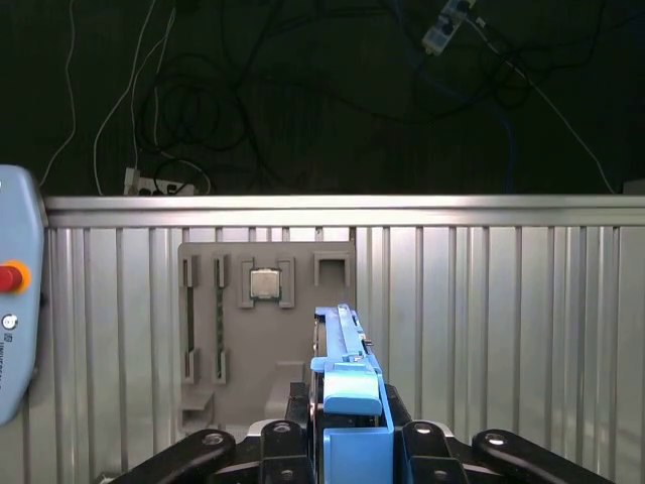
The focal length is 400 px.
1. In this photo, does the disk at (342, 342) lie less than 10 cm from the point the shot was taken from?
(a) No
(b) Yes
a
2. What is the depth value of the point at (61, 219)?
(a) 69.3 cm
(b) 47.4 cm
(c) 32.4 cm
b
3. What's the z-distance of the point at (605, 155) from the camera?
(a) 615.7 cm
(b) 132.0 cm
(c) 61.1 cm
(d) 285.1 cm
b
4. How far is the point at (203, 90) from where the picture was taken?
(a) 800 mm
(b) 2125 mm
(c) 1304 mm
c
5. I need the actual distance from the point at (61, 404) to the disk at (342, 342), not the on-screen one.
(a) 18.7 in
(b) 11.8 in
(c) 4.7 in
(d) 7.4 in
a
